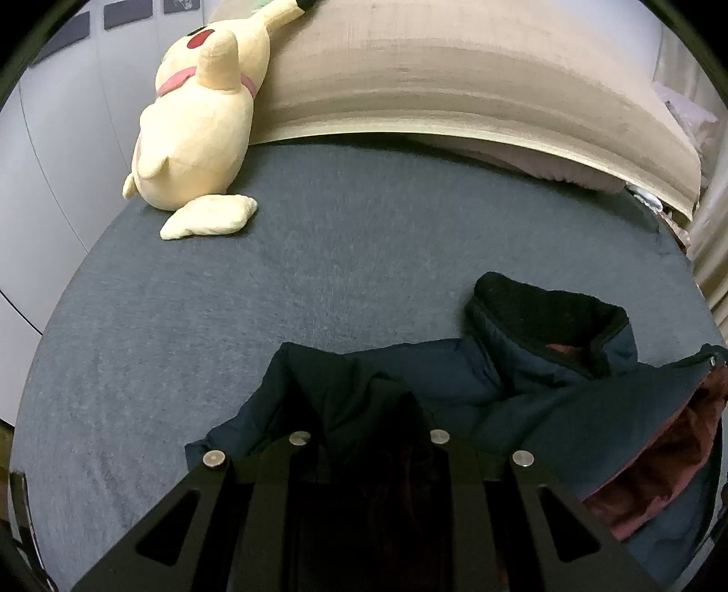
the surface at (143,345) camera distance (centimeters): 18.4
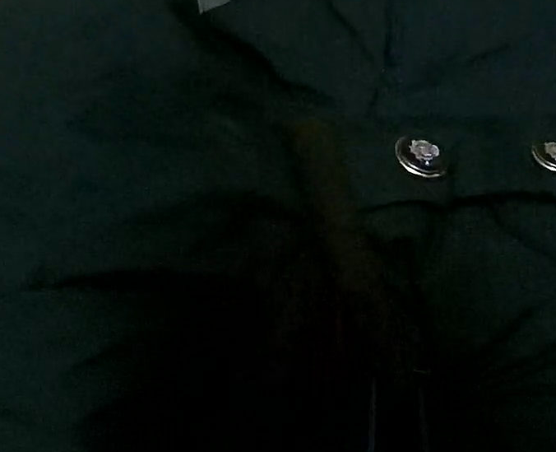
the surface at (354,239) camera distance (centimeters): 14.9
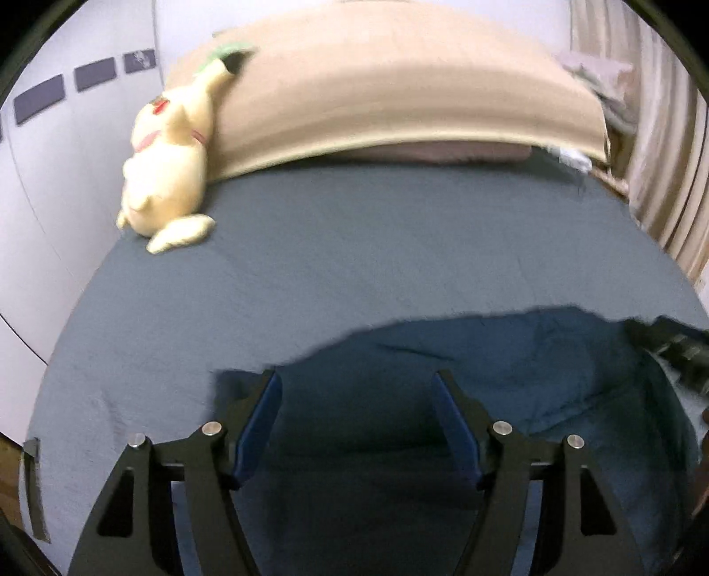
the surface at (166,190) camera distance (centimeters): 30.5
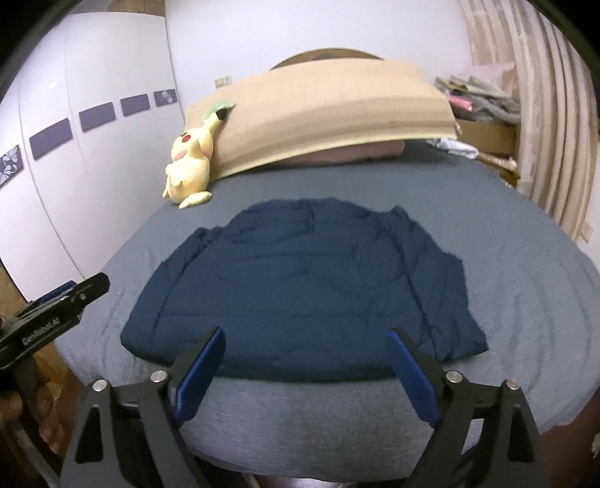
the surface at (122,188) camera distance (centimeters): 114.8
